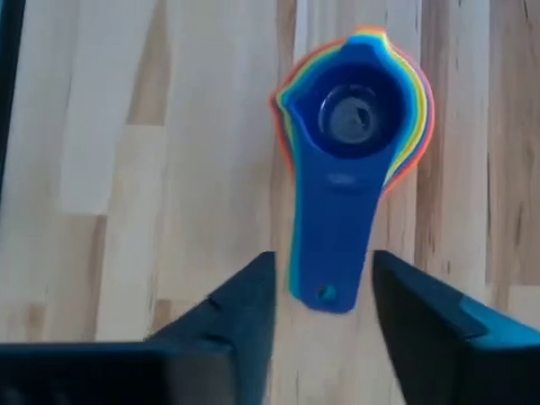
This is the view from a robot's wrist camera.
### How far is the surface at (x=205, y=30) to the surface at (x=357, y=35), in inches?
5.5

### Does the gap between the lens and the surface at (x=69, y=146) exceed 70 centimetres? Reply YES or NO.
NO

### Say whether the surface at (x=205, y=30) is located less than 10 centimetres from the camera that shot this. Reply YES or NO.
NO

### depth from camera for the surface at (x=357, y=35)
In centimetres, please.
18.2

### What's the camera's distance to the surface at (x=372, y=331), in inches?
9.2

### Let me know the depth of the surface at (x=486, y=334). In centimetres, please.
5.8

